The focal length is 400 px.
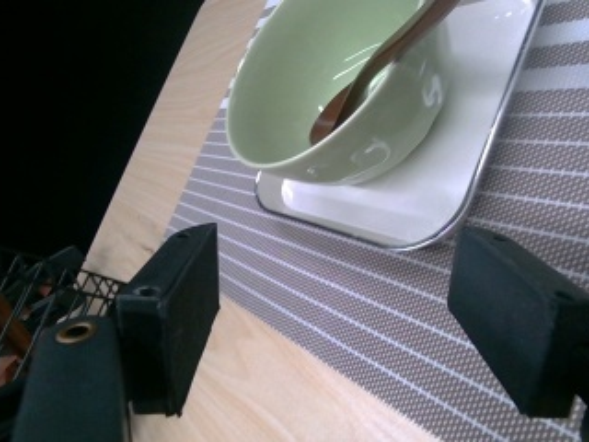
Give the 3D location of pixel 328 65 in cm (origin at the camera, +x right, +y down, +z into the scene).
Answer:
(2.1, -9.5, 24.2)

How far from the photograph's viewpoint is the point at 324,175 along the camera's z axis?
0.186 meters

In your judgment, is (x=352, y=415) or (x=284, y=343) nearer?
(x=352, y=415)

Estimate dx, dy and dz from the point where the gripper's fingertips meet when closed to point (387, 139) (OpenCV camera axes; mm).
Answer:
(31, -42, 60)

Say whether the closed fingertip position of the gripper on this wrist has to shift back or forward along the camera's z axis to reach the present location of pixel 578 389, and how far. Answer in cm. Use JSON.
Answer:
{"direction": "back", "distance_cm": 4.5}

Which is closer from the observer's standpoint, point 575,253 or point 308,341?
point 575,253

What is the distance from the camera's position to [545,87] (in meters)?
0.173

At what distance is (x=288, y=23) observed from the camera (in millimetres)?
231

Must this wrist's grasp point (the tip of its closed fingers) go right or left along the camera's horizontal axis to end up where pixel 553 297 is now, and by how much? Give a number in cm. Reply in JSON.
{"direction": "right", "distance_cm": 3.4}

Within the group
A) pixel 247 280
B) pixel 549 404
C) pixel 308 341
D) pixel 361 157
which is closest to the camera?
pixel 549 404

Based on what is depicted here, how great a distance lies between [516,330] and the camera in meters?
0.075

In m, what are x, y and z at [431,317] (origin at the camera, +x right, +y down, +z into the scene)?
(0.060, 0.042, 0.174)

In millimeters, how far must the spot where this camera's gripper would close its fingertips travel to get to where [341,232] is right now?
90

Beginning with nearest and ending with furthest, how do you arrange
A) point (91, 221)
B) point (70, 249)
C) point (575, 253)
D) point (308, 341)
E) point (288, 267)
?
point (575, 253)
point (308, 341)
point (288, 267)
point (70, 249)
point (91, 221)

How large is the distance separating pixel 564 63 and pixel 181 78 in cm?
45.3

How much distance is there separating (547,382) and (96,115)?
117.2cm

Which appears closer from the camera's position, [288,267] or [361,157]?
[361,157]

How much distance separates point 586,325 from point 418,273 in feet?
0.400

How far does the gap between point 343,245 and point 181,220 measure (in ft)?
0.674

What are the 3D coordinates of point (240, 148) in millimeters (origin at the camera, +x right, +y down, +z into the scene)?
(-28, -38, 209)

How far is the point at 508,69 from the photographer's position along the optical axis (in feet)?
0.606

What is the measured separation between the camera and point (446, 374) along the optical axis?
16.2 cm

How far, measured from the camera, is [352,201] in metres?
0.226

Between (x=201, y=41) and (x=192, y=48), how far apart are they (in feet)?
0.082

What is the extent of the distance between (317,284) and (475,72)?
138 millimetres

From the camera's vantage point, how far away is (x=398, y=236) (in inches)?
7.74

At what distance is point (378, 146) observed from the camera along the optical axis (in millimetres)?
174
